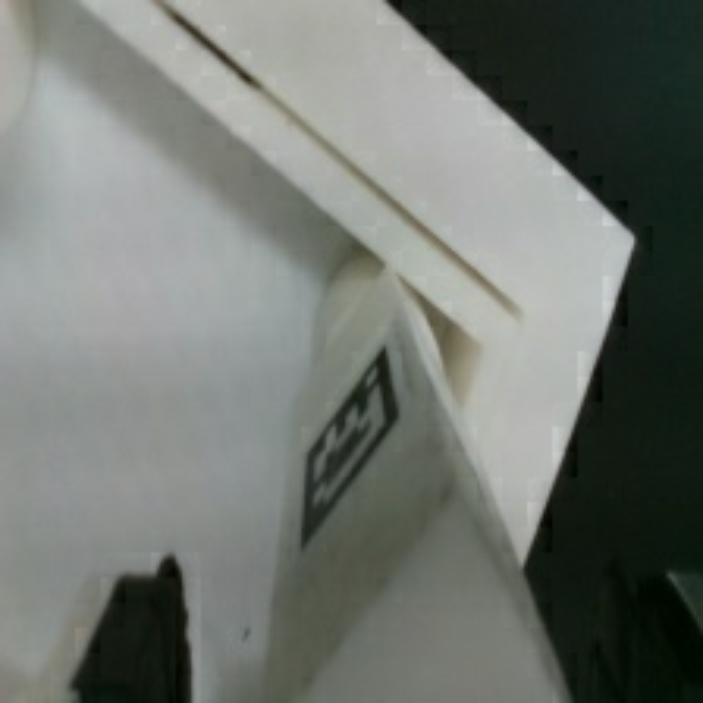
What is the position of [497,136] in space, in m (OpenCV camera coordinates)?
(0.032, -0.027, 0.113)

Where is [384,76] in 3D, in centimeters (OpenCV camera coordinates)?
(0.6, -3.3, 10.9)

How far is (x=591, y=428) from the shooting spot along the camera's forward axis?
15.8 cm

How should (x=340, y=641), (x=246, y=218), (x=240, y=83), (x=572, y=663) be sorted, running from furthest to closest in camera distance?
(x=572, y=663), (x=246, y=218), (x=240, y=83), (x=340, y=641)

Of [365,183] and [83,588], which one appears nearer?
[365,183]

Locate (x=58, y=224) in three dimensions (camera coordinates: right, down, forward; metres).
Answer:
(-0.082, -0.019, 0.137)

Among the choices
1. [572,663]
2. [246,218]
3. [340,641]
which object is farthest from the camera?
[572,663]

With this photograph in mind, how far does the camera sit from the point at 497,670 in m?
0.06

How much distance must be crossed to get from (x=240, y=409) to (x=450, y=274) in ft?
0.23

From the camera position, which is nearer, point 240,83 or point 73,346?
point 240,83

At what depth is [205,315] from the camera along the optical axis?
144mm

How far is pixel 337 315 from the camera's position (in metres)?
0.13

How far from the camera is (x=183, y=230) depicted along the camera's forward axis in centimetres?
13.9

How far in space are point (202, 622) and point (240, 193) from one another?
0.260ft

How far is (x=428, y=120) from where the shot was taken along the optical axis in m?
0.11

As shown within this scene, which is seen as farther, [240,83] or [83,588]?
[83,588]

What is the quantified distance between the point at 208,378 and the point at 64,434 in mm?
44

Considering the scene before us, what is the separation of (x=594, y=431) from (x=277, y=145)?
0.11m

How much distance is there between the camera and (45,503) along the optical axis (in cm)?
15.1

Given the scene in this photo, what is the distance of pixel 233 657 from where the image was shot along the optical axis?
0.16m

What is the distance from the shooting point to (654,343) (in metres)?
0.15

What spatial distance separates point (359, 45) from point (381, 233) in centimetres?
2.4

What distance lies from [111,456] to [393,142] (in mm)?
101
